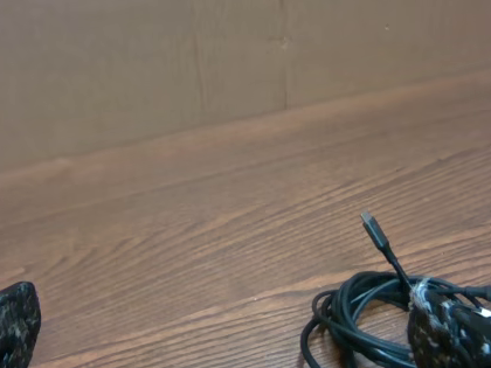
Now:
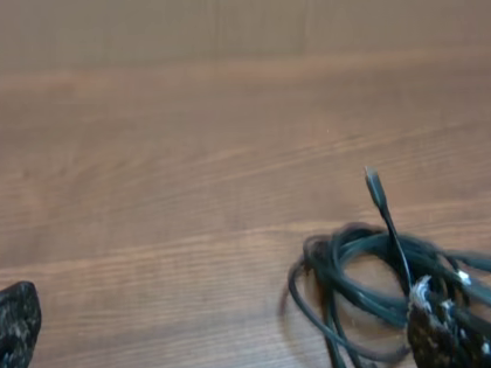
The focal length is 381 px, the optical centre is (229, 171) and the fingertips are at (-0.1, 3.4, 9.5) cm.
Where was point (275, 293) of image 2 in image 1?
[291, 362]
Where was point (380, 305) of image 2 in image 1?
[403, 360]
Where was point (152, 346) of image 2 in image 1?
out of view
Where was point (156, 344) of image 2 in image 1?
out of view
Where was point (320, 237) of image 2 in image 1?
[330, 293]
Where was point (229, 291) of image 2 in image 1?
[243, 366]
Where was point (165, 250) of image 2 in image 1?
[171, 330]
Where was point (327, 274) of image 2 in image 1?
[340, 332]
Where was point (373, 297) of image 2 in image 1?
[394, 352]
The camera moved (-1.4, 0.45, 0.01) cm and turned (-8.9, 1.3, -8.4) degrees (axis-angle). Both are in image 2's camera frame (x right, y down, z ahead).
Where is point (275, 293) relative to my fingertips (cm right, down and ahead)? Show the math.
Same point in image 1: (291, 362)
Lens distortion: small
Corrected for the turn = (291, 362) rotated by (8.9, -1.3, 8.4) degrees = (256, 298)
Disparity in x = 256 − 275 = -19 px
Pixels from centre = 256 − 229 = 27 px
Depth = (focal length × move right − pixels from centre × move ahead) ÷ disparity = (381 × (-1.4) − 27 × 0.01) ÷ (-19) = (-533.4 − 0.27) ÷ (-19) = -533.67 ÷ (-19) = 28.1 cm
Right of the camera = (x − centre x) × depth ÷ focal length = (275 − 229) × 28.1 ÷ 381 = 3.4 cm
Down from the camera = (y − centre y) × depth ÷ focal length = (293 − 171) × 28.1 ÷ 381 = 9.0 cm
From the fingertips = (right, down, depth) − fingertips = (3.4, 9.0, 28.1) − (-0.1, 3.4, 9.5) = (3.5, 5.6, 18.6) cm
If I closed now, would that point be between the fingertips? no
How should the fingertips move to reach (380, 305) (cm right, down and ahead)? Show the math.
Same point in image 1: (403, 360)
Lens distortion: small
Corrected for the turn = (403, 360) rotated by (8.9, -1.3, 8.4) degrees = (359, 310)
Disparity in x = 359 − 380 = -21 px
Pixels from centre = 359 − 229 = 130 px
Depth = (focal length × move right − pixels from centre × move ahead) ÷ disparity = (381 × (-1.4) − 130 × 0.01) ÷ (-21) = (-533.4 − 1.3) ÷ (-21) = -534.7 ÷ (-21) = 25.5 cm
Right of the camera = (x − centre x) × depth ÷ focal length = (380 − 229) × 25.5 ÷ 381 = 10.1 cm
Down from the camera = (y − centre y) × depth ÷ focal length = (305 − 171) × 25.5 ÷ 381 = 9.0 cm
From the fingertips = (right, down, depth) − fingertips = (10.1, 9.0, 25.5) − (-0.1, 3.4, 9.5) = (10.2, 5.6, 16.0) cm
If I closed now, would that point be between the fingertips? no
